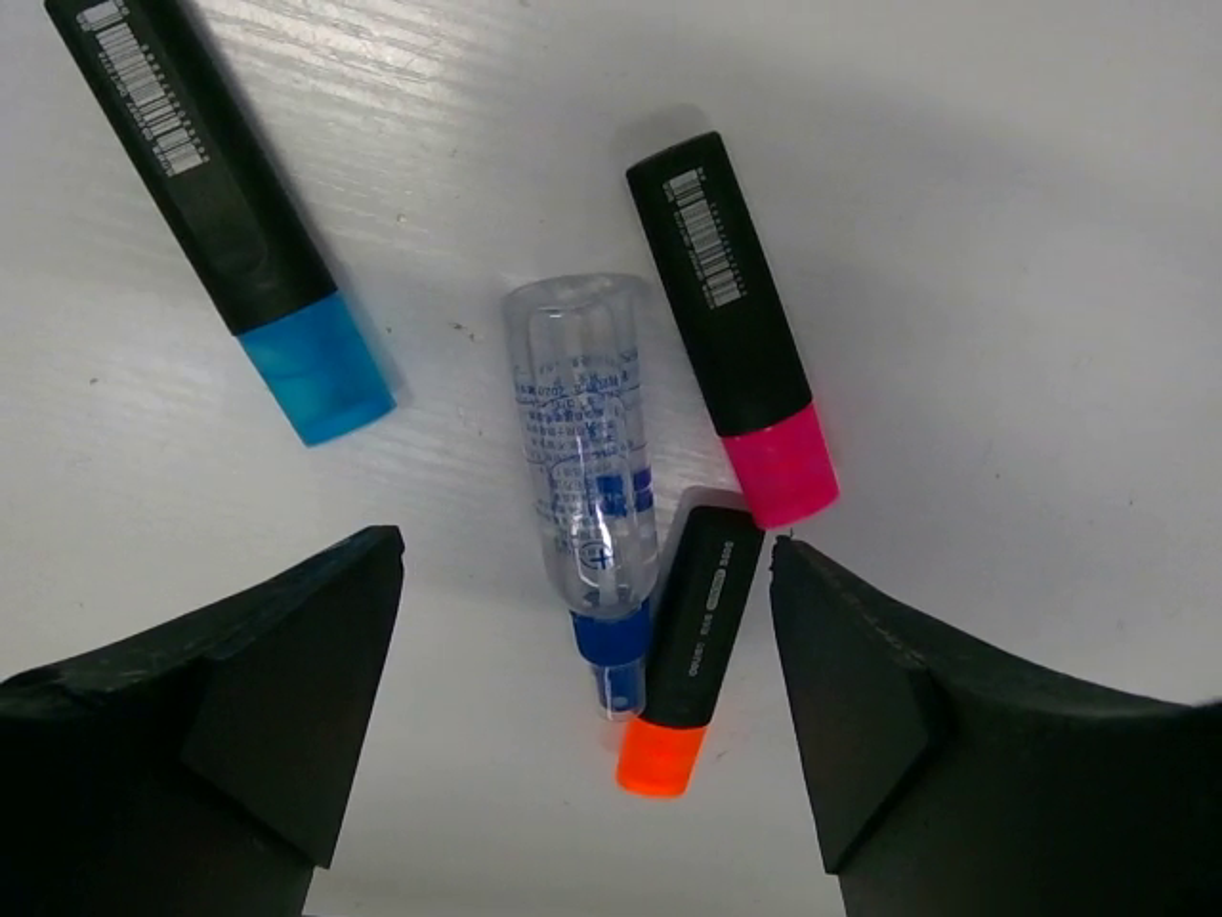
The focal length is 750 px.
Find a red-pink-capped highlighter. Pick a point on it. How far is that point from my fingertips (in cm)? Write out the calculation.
Where the fingertips would meet: at (580, 549), depth ~ 14.9 cm
Red-pink-capped highlighter: at (697, 224), depth ~ 17.6 cm
Forward = object depth - fingertip depth = 17.6 - 14.9 = 2.7 cm
Right of the fingertips ~ 2.6 cm
Down from the fingertips ~ -7.3 cm
Distance = sqrt(forward**2 + right**2 + down**2) = sqrt(2.7**2 + 2.6**2 + (-7.3)**2) = 8.2 cm
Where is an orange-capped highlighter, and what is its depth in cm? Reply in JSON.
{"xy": [711, 577], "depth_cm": 22.0}
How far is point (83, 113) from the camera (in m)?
0.163
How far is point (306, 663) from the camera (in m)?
0.106
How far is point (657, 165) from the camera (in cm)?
17.2
